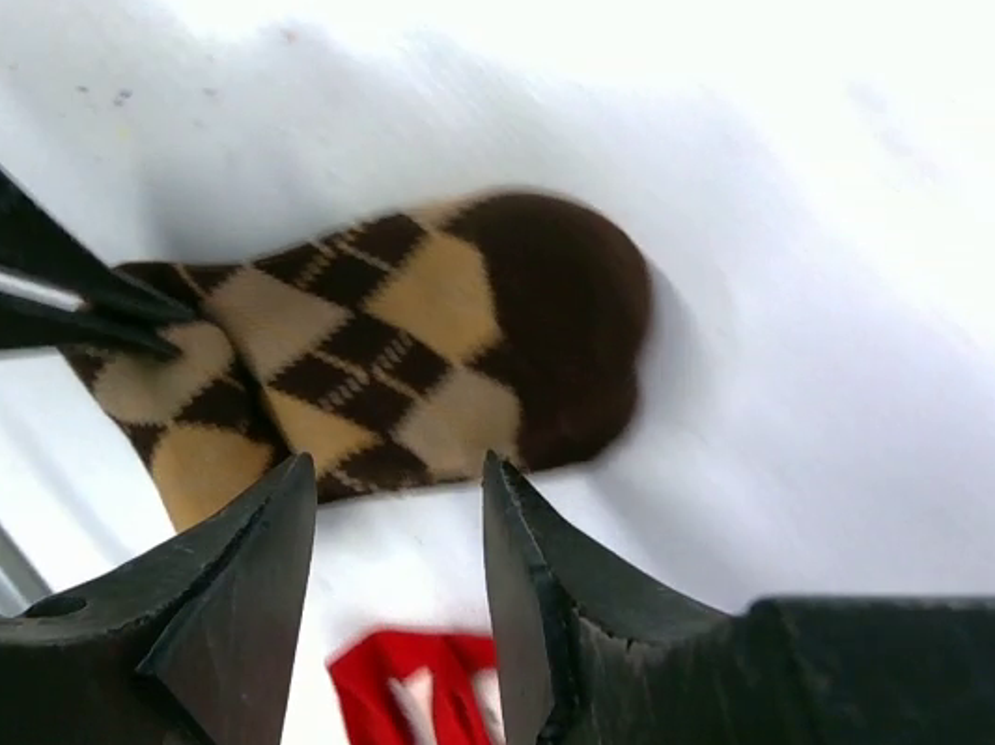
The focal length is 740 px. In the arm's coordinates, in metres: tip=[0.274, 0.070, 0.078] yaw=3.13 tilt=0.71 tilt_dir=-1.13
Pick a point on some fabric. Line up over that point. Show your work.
Fabric: at (420, 708)
Going straight down, the gripper lands at: (464, 414)
Gap right in the picture ≈ -0.021 m
Gap up in the picture ≈ -0.109 m
Picture right, in the arm's axes = (cos(yaw), sin(yaw)) = (cos(3.13), sin(3.13)) = (-1.000, 0.012)
Picture up, in the arm's axes = (-sin(yaw), cos(yaw)) = (-0.012, -1.000)
Move = gap right × picture right + gap up × picture up = -0.021 × (-1.000, 0.012) + (-0.109) × (-0.012, -1.000) = (0.022, 0.109) m
New position = tip + move = (0.274, 0.070) + (0.022, 0.109) = (0.296, 0.179) m
Length of the move = √(0.022² + 0.109²) = 0.111 m
Lined up already (within 0.02 m)? 0.111 ≥ 0.02, so no
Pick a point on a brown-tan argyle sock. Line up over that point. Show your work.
Brown-tan argyle sock: at (404, 344)
Going straight down, the gripper lands at: (464, 414)
Gap right in the picture ≈ -0.020 m
Gap up in the picture ≈ 0.017 m
Picture right, in the arm's axes = (cos(yaw), sin(yaw)) = (cos(3.13), sin(3.13)) = (-1.000, 0.012)
Picture up, in the arm's axes = (-sin(yaw), cos(yaw)) = (-0.012, -1.000)
Move = gap right × picture right + gap up × picture up = -0.020 × (-1.000, 0.012) + 0.017 × (-0.012, -1.000) = (0.020, -0.017) m
New position = tip + move = (0.274, 0.070) + (0.020, -0.017) = (0.294, 0.053) m
Length of the move = √(0.020² + (-0.017)²) = 0.026 m
Lined up already (within 0.02 m)? 0.026 ≥ 0.02, so no
